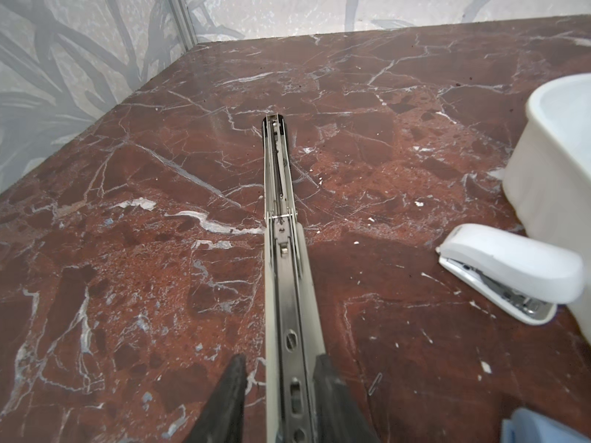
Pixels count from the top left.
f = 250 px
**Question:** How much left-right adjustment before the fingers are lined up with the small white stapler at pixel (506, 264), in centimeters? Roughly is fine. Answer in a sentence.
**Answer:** In the left-right direction, the small white stapler at pixel (506, 264) is displaced from the claw by 13 centimeters to the right.

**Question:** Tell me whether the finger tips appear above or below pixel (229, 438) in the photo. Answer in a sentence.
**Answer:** The finger tips appear above pixel (229, 438) in the photo.

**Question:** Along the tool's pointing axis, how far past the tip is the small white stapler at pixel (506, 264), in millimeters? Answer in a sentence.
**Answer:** To be level with the small white stapler at pixel (506, 264), the gripper must still advance 47 millimeters.

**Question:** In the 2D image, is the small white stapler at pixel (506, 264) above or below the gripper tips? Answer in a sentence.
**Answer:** The small white stapler at pixel (506, 264) appears above the gripper tips in the 2D image.

